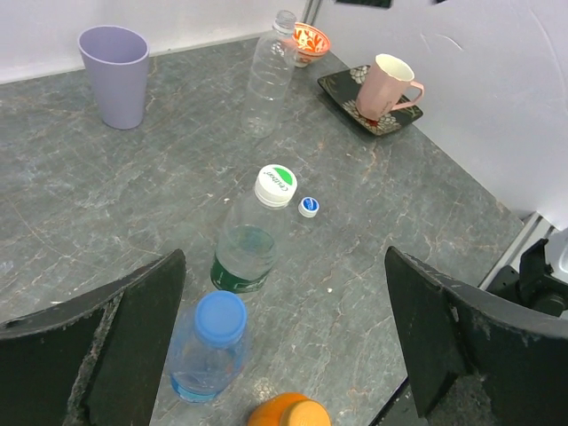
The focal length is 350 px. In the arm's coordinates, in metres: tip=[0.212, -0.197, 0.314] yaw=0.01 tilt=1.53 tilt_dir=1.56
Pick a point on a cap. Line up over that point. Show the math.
Cap: pixel (219, 319)
Where the gripper would land: (250, 322)
Error right in the image ~ -0.019 m
Error up in the image ~ 0.000 m
Image right, in the arm's axes = (cos(yaw), sin(yaw)) = (cos(0.01), sin(0.01)) = (1.000, 0.010)
Image up, in the arm's axes = (-sin(yaw), cos(yaw)) = (-0.010, 1.000)
Move = error right * image right + error up * image up = -0.019 * (1.000, 0.010) + 0.000 * (-0.010, 1.000) = (-0.019, 0.000) m
New position = tip + move = (0.212, -0.197) + (-0.019, 0.000) = (0.193, -0.197) m
Distance to move = sqrt((-0.019)**2 + 0.000**2) = 0.019 m
Lined up before moving (within 0.02 m)? 0.019 < 0.02, so yes
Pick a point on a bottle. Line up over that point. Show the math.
Bottle: pixel (275, 53)
Where the gripper would land: (250, 322)
Error right in the image ~ 0.020 m
Error up in the image ~ 0.408 m
Image right, in the arm's axes = (cos(yaw), sin(yaw)) = (cos(0.01), sin(0.01)) = (1.000, 0.010)
Image up, in the arm's axes = (-sin(yaw), cos(yaw)) = (-0.010, 1.000)
Move = error right * image right + error up * image up = 0.020 * (1.000, 0.010) + 0.408 * (-0.010, 1.000) = (0.016, 0.408) m
New position = tip + move = (0.212, -0.197) + (0.016, 0.408) = (0.228, 0.211) m
Distance to move = sqrt(0.016**2 + 0.408**2) = 0.408 m
Lined up before moving (within 0.02 m)? 0.408 >= 0.02, so no
